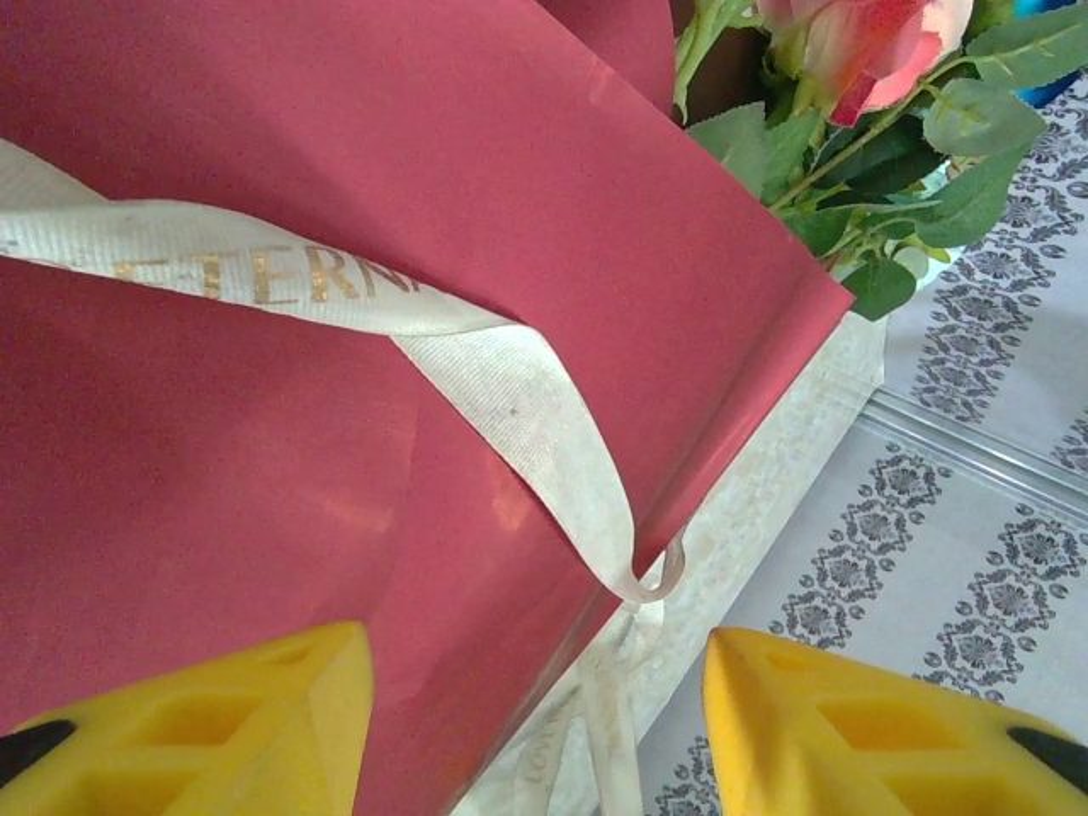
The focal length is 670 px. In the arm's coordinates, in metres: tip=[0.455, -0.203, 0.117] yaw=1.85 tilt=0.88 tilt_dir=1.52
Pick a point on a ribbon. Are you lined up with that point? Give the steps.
Ribbon: at (488, 364)
Spot straight below the gripper: (194, 375)
Offset right in the image ≈ 0.044 m
Offset up in the image ≈ 0.001 m
Image right, in the arm's axes = (cos(yaw), sin(yaw)) = (cos(1.85), sin(1.85)) = (-0.276, 0.961)
Image up, in the arm's axes = (-sin(yaw), cos(yaw)) = (-0.961, -0.276)
Move = offset right × image right + offset up × image up = 0.044 × (-0.276, 0.961) + 0.001 × (-0.961, -0.276) = (-0.013, 0.042) m
Target = tip + move = (0.455, -0.203) + (-0.013, 0.042) = (0.442, -0.161) m
Length of the move = √((-0.013)² + 0.042²) = 0.044 m
Lined up (within 0.02 m)? 0.044 ≥ 0.02, so no
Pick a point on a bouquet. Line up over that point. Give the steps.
Bouquet: at (889, 131)
Spot straight below the gripper: (194, 375)
Offset right in the image ≈ 0.260 m
Offset up in the image ≈ 0.001 m
Image right, in the arm's axes = (cos(yaw), sin(yaw)) = (cos(1.85), sin(1.85)) = (-0.276, 0.961)
Image up, in the arm's axes = (-sin(yaw), cos(yaw)) = (-0.961, -0.276)
Move = offset right × image right + offset up × image up = 0.260 × (-0.276, 0.961) + 0.001 × (-0.961, -0.276) = (-0.073, 0.250) m
Target = tip + move = (0.455, -0.203) + (-0.073, 0.250) = (0.382, 0.047) m
Length of the move = √((-0.073)² + 0.250²) = 0.260 m
Lined up to begin with (within 0.02 m)? 0.260 ≥ 0.02, so no
